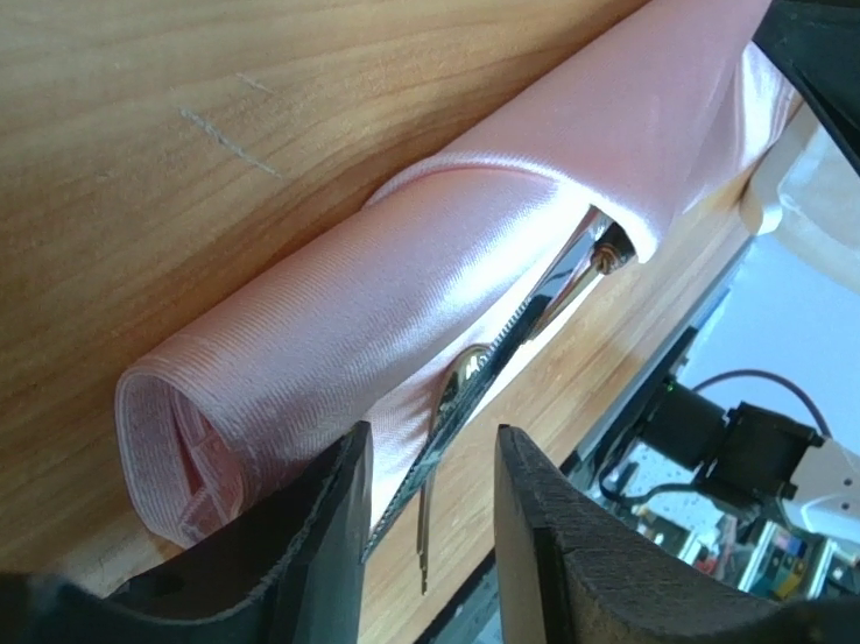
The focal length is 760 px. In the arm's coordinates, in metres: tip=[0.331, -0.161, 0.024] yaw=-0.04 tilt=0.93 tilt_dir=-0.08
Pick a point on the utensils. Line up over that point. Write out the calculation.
Utensils: pixel (501, 349)
Spot straight below the gripper: (406, 427)
Error right in the image ~ 0.029 m
Error up in the image ~ -0.001 m
Image right, in the arm's axes = (cos(yaw), sin(yaw)) = (cos(-0.04), sin(-0.04)) = (0.999, -0.040)
Image up, in the arm's axes = (-sin(yaw), cos(yaw)) = (0.040, 0.999)
Move = error right * image right + error up * image up = 0.029 * (0.999, -0.040) + (-0.001) * (0.040, 0.999) = (0.029, -0.002) m
Target = tip + move = (0.331, -0.161) + (0.029, -0.002) = (0.360, -0.163) m
Distance to move = sqrt(0.029**2 + (-0.002)**2) = 0.029 m
Lined up before the move (within 0.02 m)? 0.029 >= 0.02, so no
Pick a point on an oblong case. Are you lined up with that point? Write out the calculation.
Oblong case: pixel (414, 297)
Spot straight below the gripper: (406, 427)
Error right in the image ~ -0.003 m
Error up in the image ~ 0.045 m
Image right, in the arm's axes = (cos(yaw), sin(yaw)) = (cos(-0.04), sin(-0.04)) = (0.999, -0.040)
Image up, in the arm's axes = (-sin(yaw), cos(yaw)) = (0.040, 0.999)
Move = error right * image right + error up * image up = -0.003 * (0.999, -0.040) + 0.045 * (0.040, 0.999) = (-0.001, 0.045) m
Target = tip + move = (0.331, -0.161) + (-0.001, 0.045) = (0.330, -0.116) m
Distance to move = sqrt((-0.001)**2 + 0.045**2) = 0.045 m
Lined up (within 0.02 m)? 0.045 >= 0.02, so no
